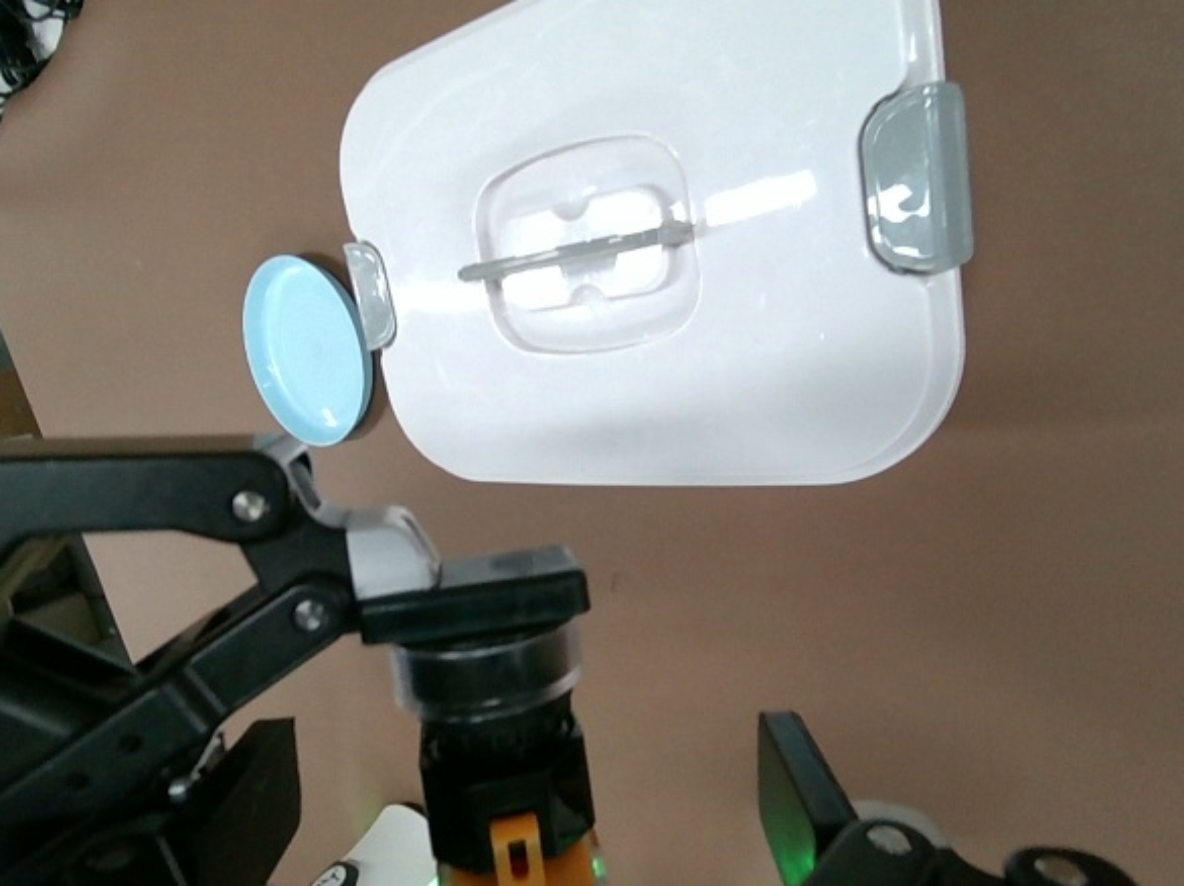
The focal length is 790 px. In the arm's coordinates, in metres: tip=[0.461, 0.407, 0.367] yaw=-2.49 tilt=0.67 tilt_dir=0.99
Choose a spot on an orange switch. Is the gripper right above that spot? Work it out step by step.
Orange switch: pixel (517, 874)
Spot straight below the gripper: (858, 447)
Error right in the picture ≈ -0.040 m
Error up in the picture ≈ -0.099 m
Picture right, in the arm's axes = (cos(yaw), sin(yaw)) = (cos(-2.49), sin(-2.49)) = (-0.795, -0.606)
Picture up, in the arm's axes = (-sin(yaw), cos(yaw)) = (0.606, -0.795)
Move = error right * picture right + error up * picture up = -0.040 * (-0.795, -0.606) + (-0.099) * (0.606, -0.795) = (-0.028, 0.103) m
New position = tip + move = (0.461, 0.407) + (-0.028, 0.103) = (0.433, 0.510) m
Length of the move = sqrt((-0.028)^2 + 0.103^2) = 0.107 m
Lined up (within 0.02 m)? 0.107 >= 0.02, so no
